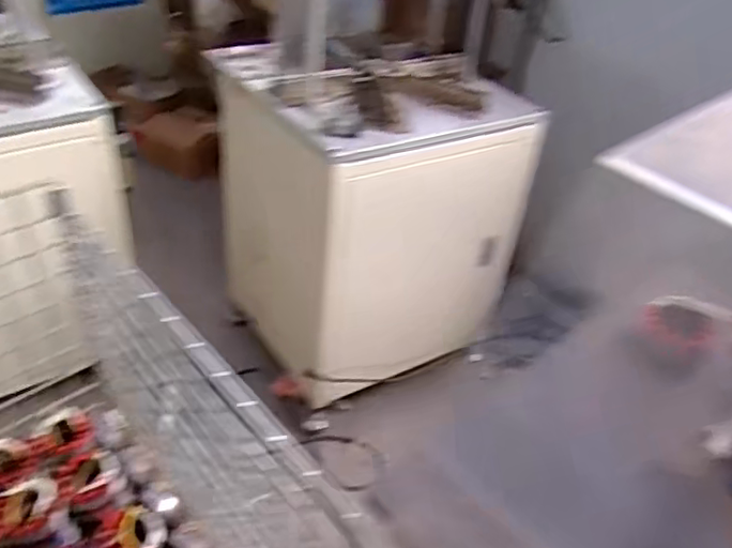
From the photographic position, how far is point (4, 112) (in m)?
1.178

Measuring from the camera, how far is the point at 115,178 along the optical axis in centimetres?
134.5

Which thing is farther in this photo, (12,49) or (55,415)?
(12,49)

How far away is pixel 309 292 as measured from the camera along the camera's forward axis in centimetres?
139.6

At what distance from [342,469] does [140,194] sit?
0.858 meters

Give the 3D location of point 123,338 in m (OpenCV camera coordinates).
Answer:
(-0.400, 0.107, 1.099)

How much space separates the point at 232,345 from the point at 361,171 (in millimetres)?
738

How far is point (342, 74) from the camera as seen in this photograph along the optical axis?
146.6 cm

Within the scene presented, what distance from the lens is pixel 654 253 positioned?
138.0 centimetres

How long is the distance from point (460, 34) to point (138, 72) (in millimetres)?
1537

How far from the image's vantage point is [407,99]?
134.2 cm

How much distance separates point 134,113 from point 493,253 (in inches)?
59.44

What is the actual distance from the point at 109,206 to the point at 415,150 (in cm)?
63.3

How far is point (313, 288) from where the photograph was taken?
4.517ft

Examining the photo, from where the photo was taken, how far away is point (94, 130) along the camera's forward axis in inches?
50.47

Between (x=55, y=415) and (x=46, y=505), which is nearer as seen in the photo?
(x=46, y=505)

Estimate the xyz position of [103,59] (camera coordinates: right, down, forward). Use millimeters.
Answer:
(-964, -787, 2443)

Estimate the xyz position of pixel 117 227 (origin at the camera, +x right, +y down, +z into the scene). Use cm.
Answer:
(-52.0, -9.7, 139.1)

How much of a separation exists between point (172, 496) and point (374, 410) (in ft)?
2.216

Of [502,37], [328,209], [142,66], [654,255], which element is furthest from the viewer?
[142,66]

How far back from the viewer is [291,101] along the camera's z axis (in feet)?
4.336

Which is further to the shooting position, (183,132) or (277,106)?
(183,132)

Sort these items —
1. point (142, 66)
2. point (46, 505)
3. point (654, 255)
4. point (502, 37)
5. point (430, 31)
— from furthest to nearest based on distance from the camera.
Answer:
point (142, 66) → point (502, 37) → point (430, 31) → point (654, 255) → point (46, 505)
